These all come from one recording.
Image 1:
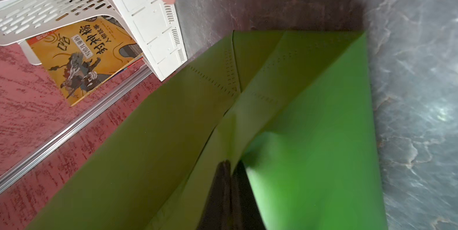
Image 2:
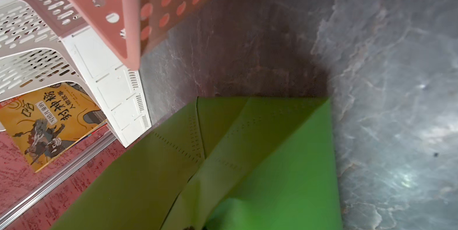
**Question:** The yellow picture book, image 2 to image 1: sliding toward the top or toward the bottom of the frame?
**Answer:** Toward the top.

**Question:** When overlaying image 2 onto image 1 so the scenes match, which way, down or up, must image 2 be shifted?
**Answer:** Up.

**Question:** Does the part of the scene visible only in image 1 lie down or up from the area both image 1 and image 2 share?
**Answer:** Down.

